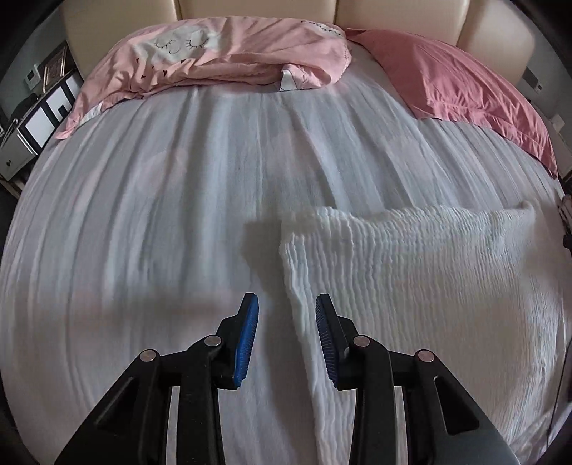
Depth estimate for the spot at pixel <141, 120>, please. Tell me briefly.

Roughly 253 millimetres.

Taking the spot at pixel <274, 262> as the closer one, how much farther is the spot at pixel <347, 177>? Tell me briefly.

Roughly 35 millimetres.

depth of the spot at pixel <299, 175>
Answer in a sentence.

It's about 204 millimetres away.

Are the camera and the spot at pixel <428, 95> less than 190 millimetres apart? Yes or no?

No.

ok so the spot at pixel <291, 103> and the spot at pixel <425, 301>, which one is further away from the camera in this shot
Answer in a sentence.

The spot at pixel <291, 103> is more distant.

From the spot at pixel <425, 301>, how far is the spot at pixel <141, 120>? Answer in a sentence.

The distance is about 437 millimetres.

